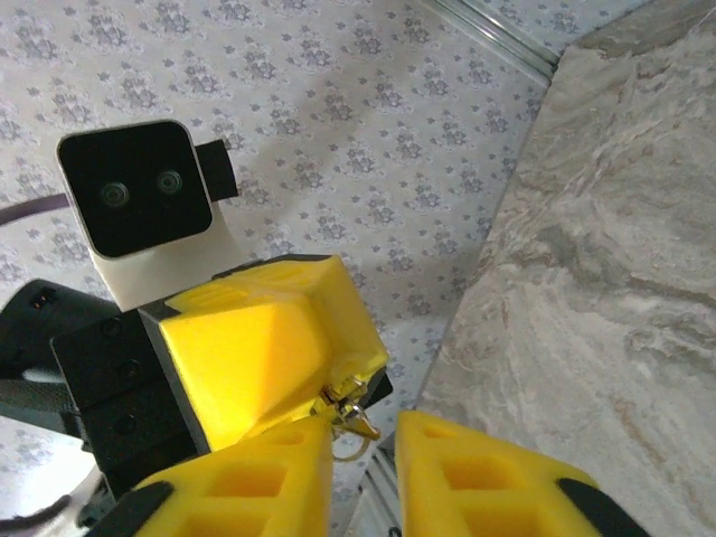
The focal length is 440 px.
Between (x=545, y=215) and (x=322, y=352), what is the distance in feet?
1.87

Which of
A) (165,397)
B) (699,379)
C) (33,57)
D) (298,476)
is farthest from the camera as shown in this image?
(33,57)

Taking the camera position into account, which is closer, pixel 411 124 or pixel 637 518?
pixel 637 518

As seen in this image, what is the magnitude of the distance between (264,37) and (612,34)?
0.48 meters

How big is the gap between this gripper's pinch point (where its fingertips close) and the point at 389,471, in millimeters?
664

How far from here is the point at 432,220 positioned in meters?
0.71

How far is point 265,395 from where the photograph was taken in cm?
8.4

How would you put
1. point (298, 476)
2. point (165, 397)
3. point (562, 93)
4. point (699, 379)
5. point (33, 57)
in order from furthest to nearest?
point (562, 93) → point (33, 57) → point (699, 379) → point (165, 397) → point (298, 476)

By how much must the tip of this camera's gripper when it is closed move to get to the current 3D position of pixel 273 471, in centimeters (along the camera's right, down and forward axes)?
(-1.5, -0.2, -2.2)

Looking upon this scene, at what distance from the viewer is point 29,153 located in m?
0.55

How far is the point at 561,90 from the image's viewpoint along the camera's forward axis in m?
0.67

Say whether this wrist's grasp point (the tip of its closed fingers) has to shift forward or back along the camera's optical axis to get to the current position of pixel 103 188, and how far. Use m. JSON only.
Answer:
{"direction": "forward", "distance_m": 0.038}

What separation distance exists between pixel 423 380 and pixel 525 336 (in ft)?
0.79

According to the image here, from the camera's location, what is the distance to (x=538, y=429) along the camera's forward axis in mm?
461

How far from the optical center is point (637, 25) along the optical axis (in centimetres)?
55.9

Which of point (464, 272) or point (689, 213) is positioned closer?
point (689, 213)

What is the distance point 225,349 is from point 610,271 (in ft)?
1.54

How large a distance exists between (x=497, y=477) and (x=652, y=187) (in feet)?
1.59

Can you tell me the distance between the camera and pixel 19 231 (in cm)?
54.3

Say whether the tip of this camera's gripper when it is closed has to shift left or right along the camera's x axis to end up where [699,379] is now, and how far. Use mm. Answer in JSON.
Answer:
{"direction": "right", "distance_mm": 265}

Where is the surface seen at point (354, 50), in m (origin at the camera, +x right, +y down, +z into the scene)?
(-0.009, -0.324, 0.649)

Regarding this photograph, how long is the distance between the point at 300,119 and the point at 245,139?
85mm

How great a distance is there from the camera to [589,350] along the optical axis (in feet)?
1.45

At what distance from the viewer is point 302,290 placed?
86 mm

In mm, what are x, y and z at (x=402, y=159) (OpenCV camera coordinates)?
(66, -170, 684)

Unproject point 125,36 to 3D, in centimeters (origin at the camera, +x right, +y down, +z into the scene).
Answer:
(-30.7, -30.3, 56.6)
